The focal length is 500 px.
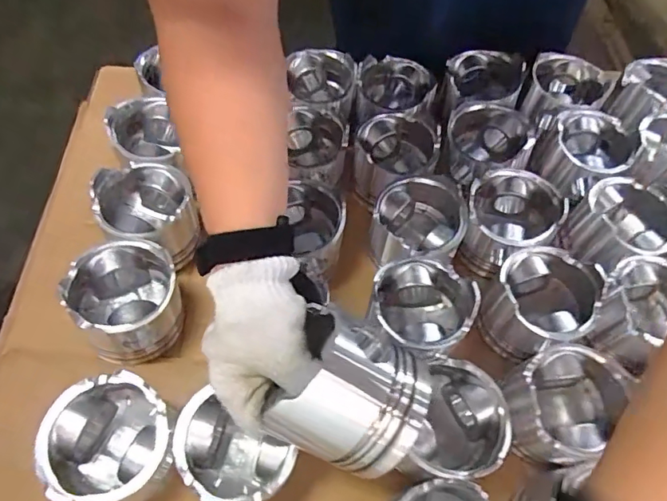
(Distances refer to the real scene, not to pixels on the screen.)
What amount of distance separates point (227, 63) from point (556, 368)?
0.363 meters

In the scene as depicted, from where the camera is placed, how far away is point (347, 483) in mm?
440

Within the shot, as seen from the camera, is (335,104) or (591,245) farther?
(335,104)

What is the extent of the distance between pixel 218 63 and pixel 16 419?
1.226 ft

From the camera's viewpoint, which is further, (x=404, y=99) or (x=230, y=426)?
(x=404, y=99)

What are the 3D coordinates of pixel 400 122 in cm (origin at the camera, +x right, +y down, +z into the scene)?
(7.5, -14.4, 56.7)

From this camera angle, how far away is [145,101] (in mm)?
541

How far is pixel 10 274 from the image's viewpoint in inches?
39.99

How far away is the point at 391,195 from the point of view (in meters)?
0.510

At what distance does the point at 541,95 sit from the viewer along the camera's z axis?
0.605 m

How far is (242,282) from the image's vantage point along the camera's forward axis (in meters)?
0.342

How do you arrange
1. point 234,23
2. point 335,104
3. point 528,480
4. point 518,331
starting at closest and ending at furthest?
point 234,23 → point 528,480 → point 518,331 → point 335,104

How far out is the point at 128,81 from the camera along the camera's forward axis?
0.690 metres

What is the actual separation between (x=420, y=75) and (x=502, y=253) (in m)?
0.244

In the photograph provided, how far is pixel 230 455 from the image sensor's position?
0.421 metres

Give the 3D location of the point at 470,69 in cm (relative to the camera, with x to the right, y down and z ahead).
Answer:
(16.9, -22.4, 62.0)

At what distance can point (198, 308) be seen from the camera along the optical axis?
513mm

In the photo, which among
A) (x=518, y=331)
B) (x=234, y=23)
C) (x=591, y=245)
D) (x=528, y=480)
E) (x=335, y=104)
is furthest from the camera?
(x=335, y=104)

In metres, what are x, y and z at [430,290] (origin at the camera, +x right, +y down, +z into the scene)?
(0.095, 0.040, 0.495)

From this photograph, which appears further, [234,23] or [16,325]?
[16,325]

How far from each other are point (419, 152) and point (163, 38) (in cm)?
31.5

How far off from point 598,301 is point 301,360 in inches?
11.44

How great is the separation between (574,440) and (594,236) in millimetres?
215
